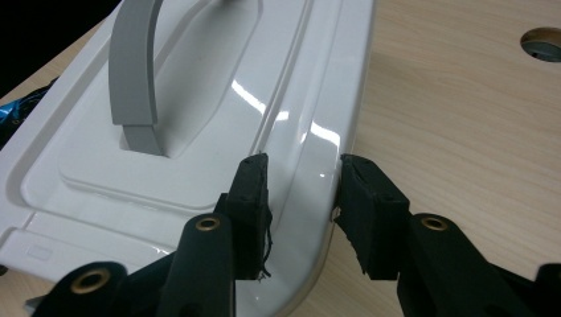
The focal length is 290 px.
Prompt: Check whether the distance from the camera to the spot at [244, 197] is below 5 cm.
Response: No.

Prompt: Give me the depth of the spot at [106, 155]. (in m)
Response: Roughly 0.171 m.

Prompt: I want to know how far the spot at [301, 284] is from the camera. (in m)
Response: Roughly 0.092 m.

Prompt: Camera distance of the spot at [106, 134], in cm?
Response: Roughly 17.9 cm.

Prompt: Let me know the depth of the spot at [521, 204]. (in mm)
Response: Roughly 213 mm.

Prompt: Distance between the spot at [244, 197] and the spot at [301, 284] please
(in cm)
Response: Roughly 4.0 cm.

